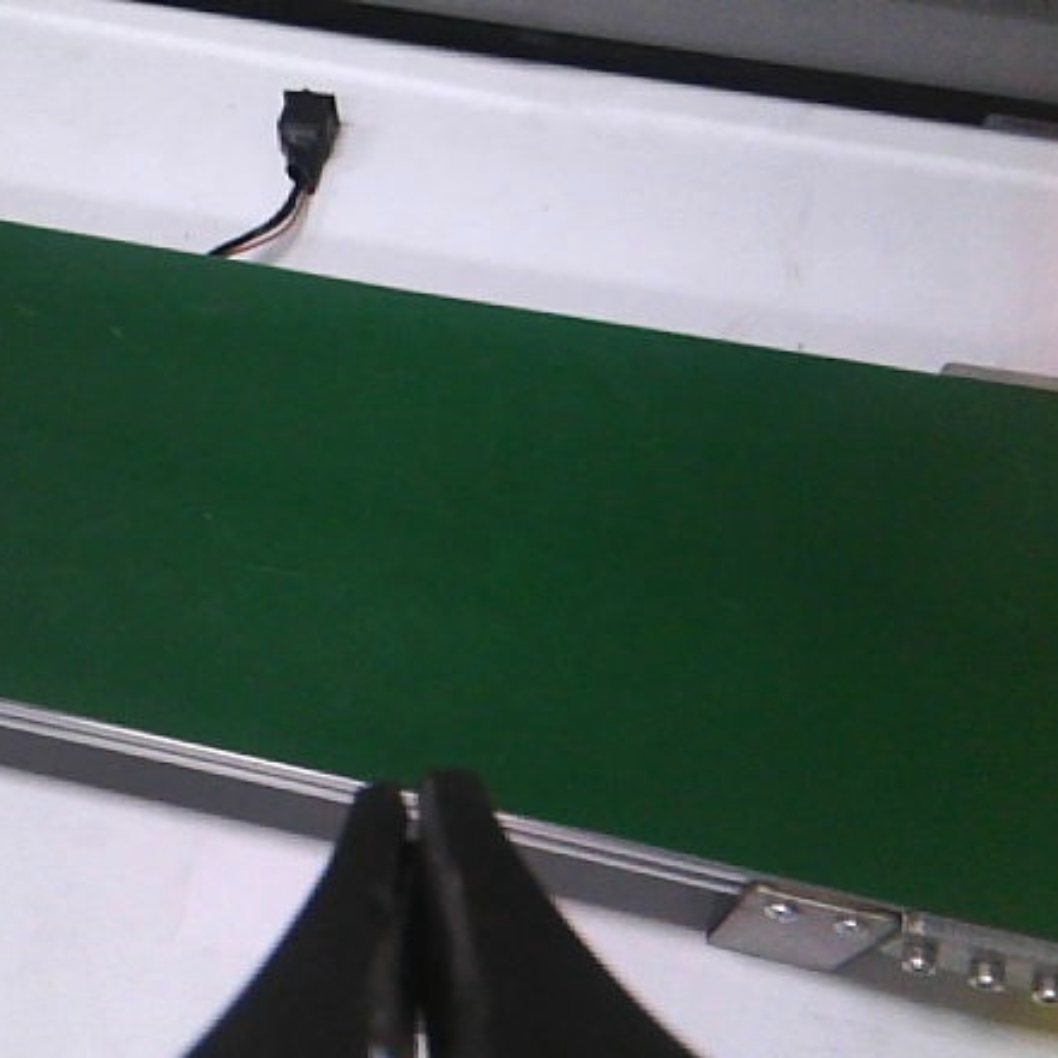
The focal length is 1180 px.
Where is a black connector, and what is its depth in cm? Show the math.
Position in the image: (308, 119)
Edge pixels: (294, 180), (316, 94)
Span in pixels = √((316 − 294)² + (180 − 94)²) = 89 px
Actual span ≈ 3.6 cm
Depth = focal length × actual span / span in pixels = 1180 × 3.6 / 89 = 47.7 cm
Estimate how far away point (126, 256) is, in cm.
36.0
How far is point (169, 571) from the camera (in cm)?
31.4
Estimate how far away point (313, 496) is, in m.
0.322
